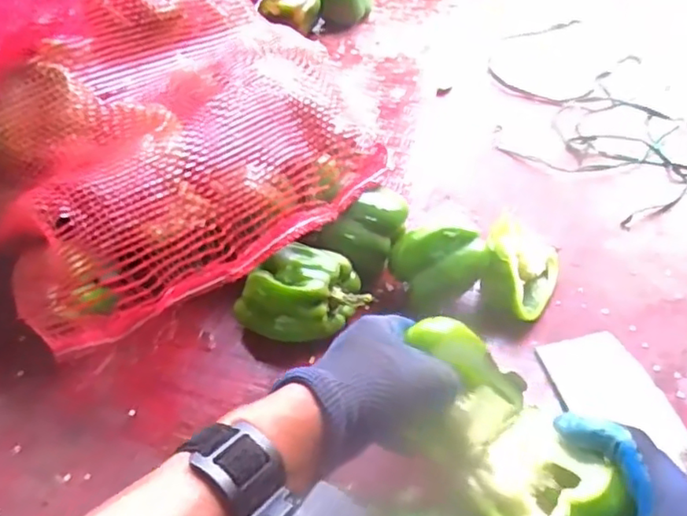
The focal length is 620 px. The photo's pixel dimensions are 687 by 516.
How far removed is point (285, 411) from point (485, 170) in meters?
0.47

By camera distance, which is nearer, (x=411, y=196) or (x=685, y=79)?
(x=411, y=196)

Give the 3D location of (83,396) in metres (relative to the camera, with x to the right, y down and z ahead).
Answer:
(-0.226, 0.121, 0.547)

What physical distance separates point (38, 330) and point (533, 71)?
0.67 m

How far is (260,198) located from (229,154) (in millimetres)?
44

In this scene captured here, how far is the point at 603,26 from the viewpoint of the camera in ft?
2.84

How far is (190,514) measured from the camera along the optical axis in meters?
0.28

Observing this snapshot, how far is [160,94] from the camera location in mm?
559

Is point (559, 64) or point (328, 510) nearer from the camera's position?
point (328, 510)

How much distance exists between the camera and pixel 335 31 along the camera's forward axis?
0.99 meters

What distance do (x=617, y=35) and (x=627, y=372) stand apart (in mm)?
542

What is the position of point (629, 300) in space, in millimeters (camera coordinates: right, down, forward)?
(267, 40, 564)

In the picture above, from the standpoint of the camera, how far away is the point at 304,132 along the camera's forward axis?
0.56 meters

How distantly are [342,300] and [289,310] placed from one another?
0.05 meters

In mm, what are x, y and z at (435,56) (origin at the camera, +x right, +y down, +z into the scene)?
(133, -291, 889)

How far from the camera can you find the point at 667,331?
21.14 inches

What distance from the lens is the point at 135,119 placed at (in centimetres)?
54.3

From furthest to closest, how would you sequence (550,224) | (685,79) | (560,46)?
(560,46)
(685,79)
(550,224)

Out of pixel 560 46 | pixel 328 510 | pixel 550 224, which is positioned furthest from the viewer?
pixel 560 46

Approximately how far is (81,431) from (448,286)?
1.106 feet

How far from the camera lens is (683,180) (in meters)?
0.66

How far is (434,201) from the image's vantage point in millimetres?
686
